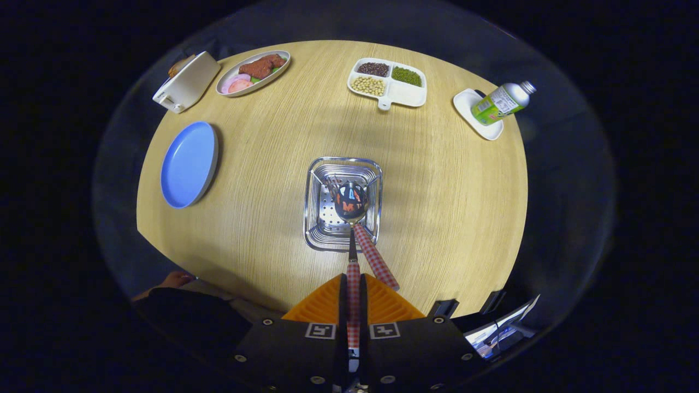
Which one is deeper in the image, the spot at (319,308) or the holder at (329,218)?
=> The holder at (329,218).
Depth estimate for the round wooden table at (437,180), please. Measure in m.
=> 0.274 metres.
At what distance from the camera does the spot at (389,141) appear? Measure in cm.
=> 27.2 centimetres.
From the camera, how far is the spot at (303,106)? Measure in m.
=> 0.265 metres.
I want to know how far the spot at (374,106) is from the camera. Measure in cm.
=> 27.2 centimetres.
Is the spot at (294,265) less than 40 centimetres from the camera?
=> Yes.
